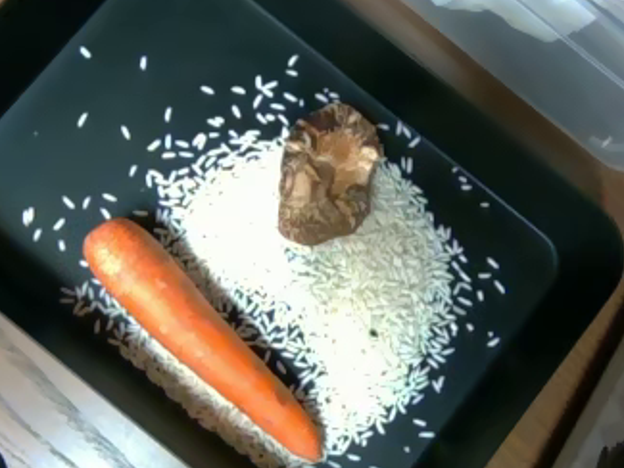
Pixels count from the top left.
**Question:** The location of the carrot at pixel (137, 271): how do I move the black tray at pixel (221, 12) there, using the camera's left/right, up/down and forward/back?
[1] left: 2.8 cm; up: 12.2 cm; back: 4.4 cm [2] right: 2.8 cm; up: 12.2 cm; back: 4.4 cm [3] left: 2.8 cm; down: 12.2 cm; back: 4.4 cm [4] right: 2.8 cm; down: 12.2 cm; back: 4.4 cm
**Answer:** 3

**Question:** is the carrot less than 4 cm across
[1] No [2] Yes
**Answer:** 2

